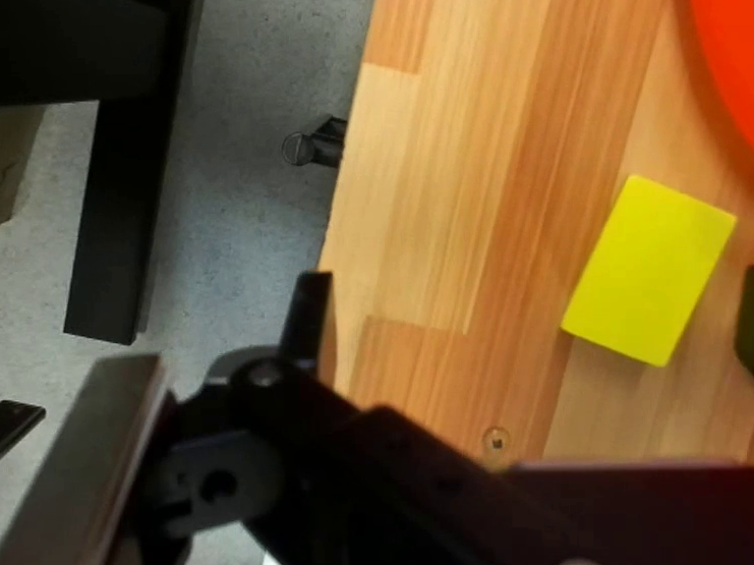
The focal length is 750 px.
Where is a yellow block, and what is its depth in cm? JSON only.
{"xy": [650, 271], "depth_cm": 17.5}
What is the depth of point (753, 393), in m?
0.224
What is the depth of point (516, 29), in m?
0.203
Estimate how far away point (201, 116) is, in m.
0.768
